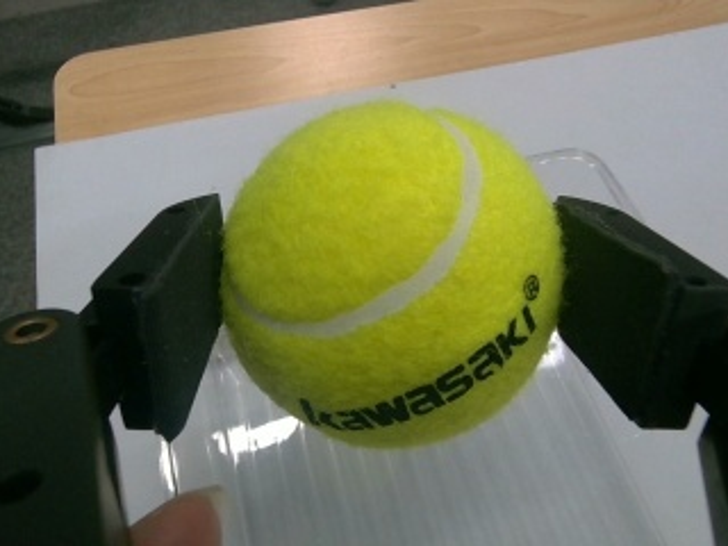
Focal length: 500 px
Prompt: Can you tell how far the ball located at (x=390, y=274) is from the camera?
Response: around 6.4 cm

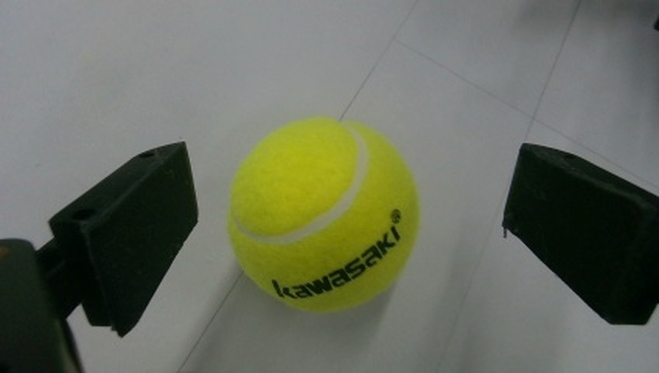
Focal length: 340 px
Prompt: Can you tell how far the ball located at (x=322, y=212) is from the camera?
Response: around 9.0 cm

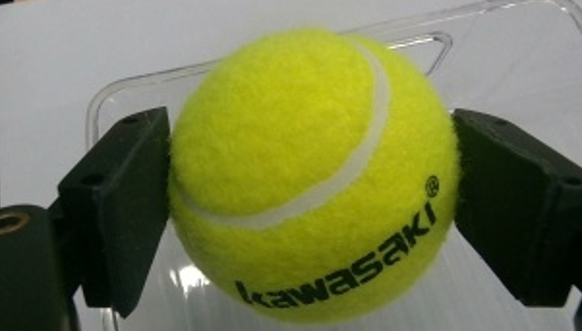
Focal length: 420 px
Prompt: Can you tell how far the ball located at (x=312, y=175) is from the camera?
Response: around 6.3 cm

